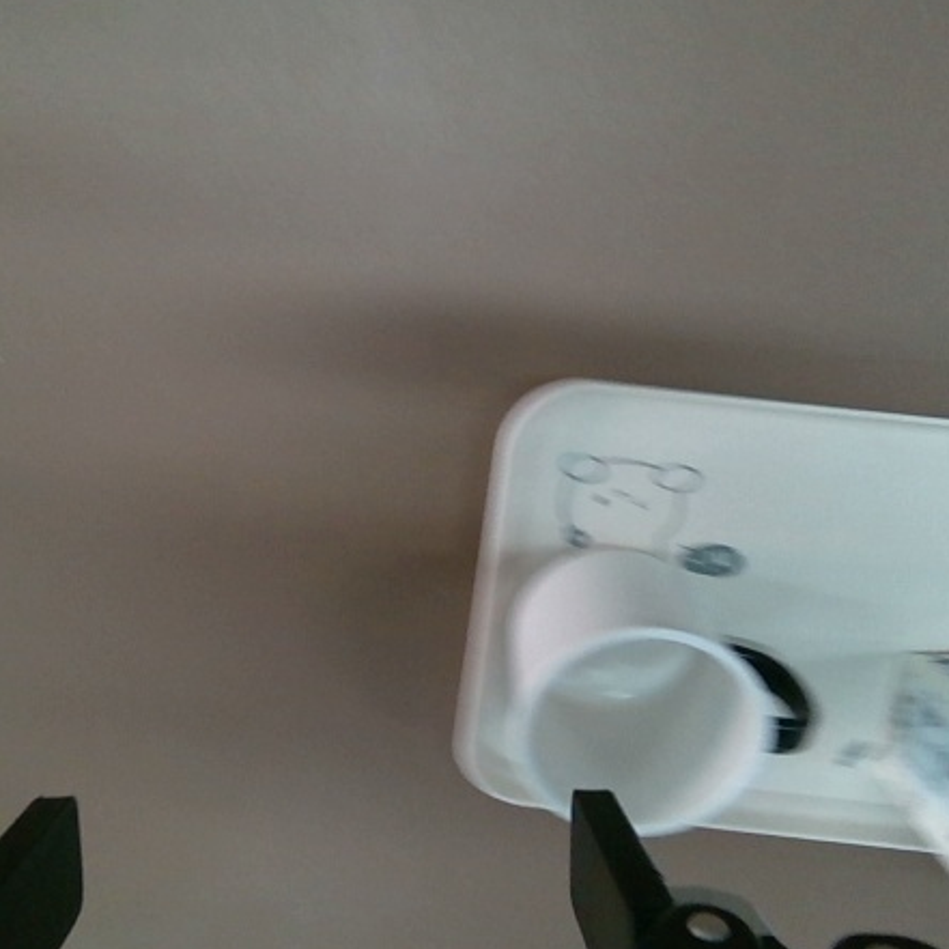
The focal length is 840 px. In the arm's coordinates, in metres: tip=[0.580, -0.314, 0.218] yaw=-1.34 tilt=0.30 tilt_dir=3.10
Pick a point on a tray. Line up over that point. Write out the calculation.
Tray: at (894, 491)
Spot straight below the gripper: (399, 450)
Gap right in the picture ≈ 0.216 m
Gap up in the picture ≈ -0.017 m
Picture right, in the arm's axes = (cos(yaw), sin(yaw)) = (cos(-1.34), sin(-1.34)) = (0.229, -0.973)
Picture up, in the arm's axes = (-sin(yaw), cos(yaw)) = (0.973, 0.229)
Move = gap right * picture right + gap up * picture up = 0.216 * (0.229, -0.973) + (-0.017) * (0.973, 0.229) = (0.033, -0.214) m
New position = tip + move = (0.580, -0.314) + (0.033, -0.214) = (0.613, -0.528) m
Length of the move = sqrt(0.033^2 + (-0.214)^2) = 0.217 m
Lined up already (within 0.02 m)? 0.217 >= 0.02, so no
